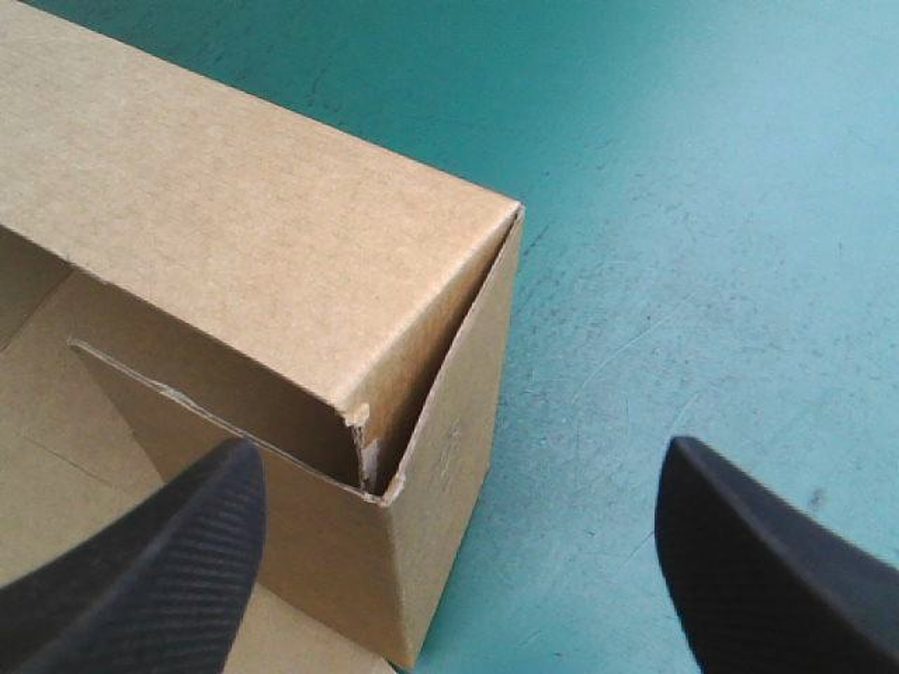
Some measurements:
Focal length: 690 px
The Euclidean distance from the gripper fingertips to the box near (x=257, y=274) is 3.2in.
